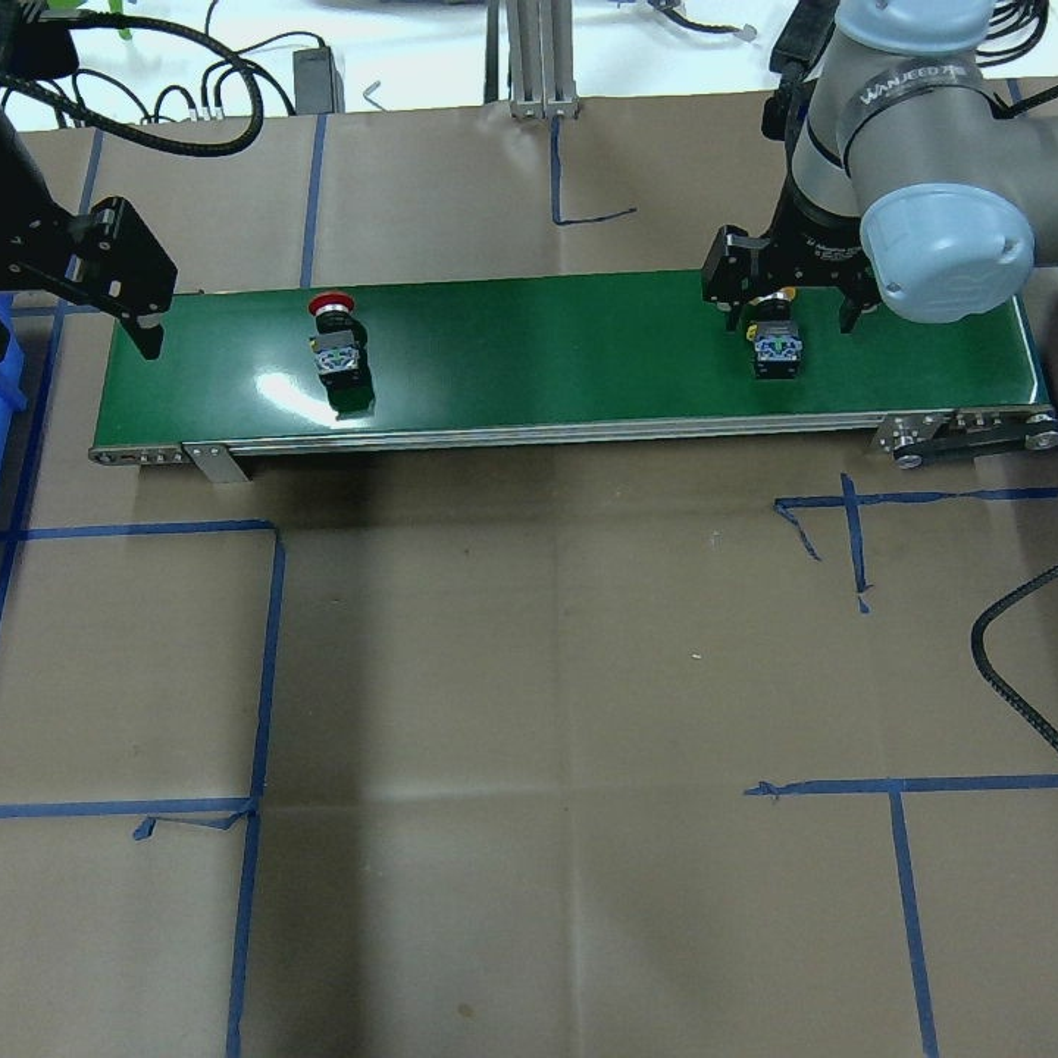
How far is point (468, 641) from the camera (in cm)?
83.9
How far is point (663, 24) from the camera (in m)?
1.224
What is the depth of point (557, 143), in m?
1.049
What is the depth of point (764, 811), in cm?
77.4
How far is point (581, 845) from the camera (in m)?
0.771
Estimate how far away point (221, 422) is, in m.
0.863
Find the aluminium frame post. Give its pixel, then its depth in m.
(541, 44), 0.987 m
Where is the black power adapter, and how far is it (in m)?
(319, 87), 1.209 m
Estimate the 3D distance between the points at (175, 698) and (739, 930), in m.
0.475
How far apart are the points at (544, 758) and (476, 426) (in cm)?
27.4
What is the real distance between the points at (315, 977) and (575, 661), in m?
0.302
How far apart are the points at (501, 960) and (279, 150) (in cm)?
82.2
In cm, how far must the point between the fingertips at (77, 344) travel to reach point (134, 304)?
7.4
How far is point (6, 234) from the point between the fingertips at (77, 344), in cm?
12.4
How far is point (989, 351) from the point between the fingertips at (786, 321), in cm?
17.4
